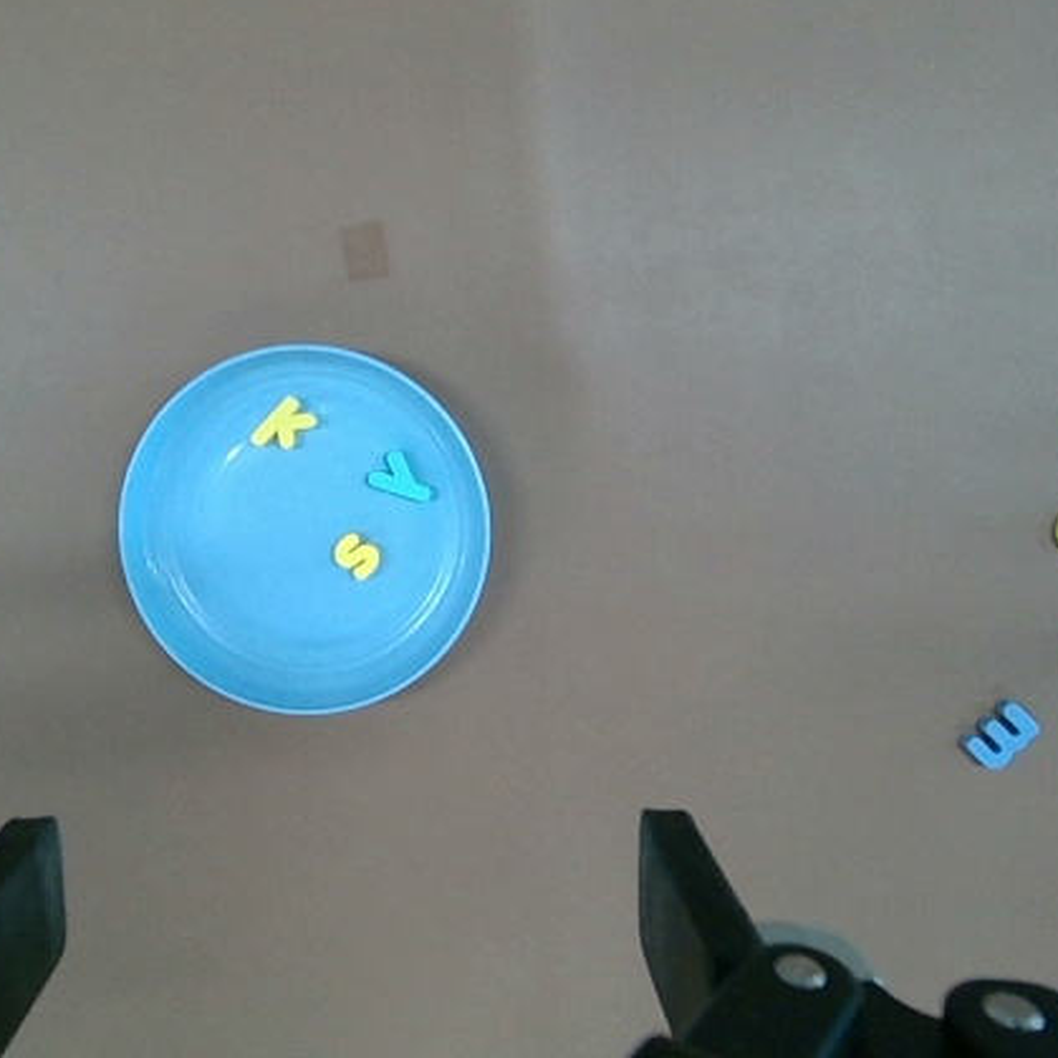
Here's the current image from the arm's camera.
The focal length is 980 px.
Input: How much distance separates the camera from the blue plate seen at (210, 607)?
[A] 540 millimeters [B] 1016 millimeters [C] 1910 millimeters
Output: A
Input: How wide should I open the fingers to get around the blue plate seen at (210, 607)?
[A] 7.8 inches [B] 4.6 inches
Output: A
